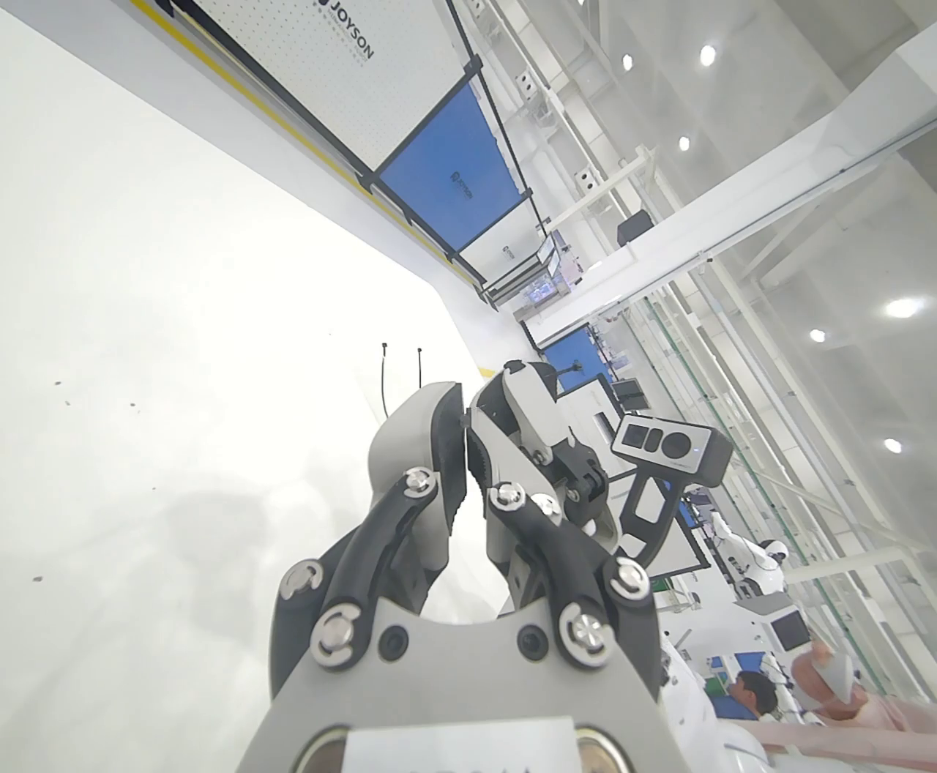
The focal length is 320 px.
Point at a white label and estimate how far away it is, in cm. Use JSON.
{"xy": [518, 744], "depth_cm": 4.7}
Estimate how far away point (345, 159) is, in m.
1.68
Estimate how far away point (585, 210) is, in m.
3.87
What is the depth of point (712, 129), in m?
3.02
